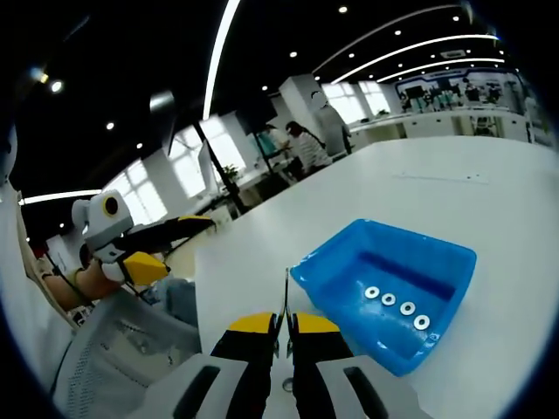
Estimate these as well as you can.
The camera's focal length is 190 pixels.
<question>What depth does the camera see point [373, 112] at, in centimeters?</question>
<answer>Depth: 479.2 cm.</answer>
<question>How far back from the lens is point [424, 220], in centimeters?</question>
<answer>23.3 cm, roughly.</answer>
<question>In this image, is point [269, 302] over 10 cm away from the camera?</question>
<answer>yes</answer>
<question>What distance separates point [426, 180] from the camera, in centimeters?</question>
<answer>Around 33.0 cm.</answer>
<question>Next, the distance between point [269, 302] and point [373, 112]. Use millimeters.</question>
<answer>Looks like 6725 mm.</answer>
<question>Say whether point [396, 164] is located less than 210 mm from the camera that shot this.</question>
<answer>no</answer>
